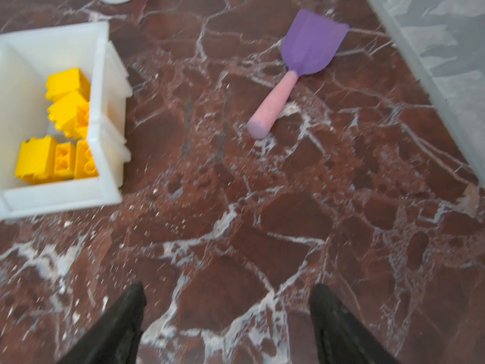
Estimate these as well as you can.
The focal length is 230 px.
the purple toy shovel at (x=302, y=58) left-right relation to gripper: right
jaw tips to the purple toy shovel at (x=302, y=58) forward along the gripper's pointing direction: 0.276 m
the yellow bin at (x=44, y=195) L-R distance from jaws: left by 0.168 m
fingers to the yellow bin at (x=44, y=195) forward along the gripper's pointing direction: 0.124 m
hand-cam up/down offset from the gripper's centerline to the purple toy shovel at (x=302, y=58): up by 0.059 m
